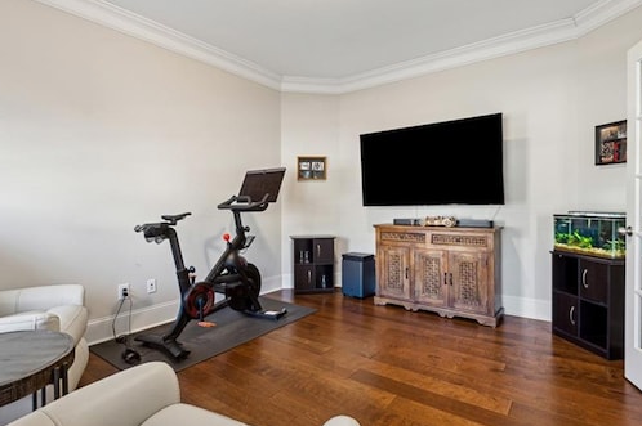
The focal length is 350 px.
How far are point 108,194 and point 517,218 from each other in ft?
12.3

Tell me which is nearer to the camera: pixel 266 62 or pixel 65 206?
pixel 65 206

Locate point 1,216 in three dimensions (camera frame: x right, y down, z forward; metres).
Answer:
(-2.16, 0.03, 2.30)

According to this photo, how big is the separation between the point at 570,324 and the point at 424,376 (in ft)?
4.76

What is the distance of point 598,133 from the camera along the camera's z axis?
3003mm

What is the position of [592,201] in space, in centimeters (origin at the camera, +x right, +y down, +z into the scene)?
(229, -10, 306)

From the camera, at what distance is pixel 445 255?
11.4 ft

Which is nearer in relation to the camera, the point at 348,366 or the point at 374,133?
the point at 348,366

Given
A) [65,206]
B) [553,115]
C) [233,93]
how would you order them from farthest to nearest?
[233,93] > [553,115] > [65,206]

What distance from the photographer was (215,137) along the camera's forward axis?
3.77 metres

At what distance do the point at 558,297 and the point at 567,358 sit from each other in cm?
58

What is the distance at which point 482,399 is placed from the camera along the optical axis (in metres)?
2.04

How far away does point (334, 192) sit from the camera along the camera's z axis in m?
4.67

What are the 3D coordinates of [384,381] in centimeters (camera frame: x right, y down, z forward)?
(40, 106, 224)

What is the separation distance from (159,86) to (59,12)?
858 mm

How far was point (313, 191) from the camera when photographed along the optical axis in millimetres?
4641

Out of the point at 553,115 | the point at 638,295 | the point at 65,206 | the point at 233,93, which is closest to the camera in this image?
the point at 638,295

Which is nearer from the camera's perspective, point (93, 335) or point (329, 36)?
point (93, 335)

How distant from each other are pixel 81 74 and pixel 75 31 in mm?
319

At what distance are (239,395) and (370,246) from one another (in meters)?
2.74

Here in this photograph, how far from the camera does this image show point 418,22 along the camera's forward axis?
3159mm

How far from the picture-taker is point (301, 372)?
235 cm

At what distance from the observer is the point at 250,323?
3244 millimetres
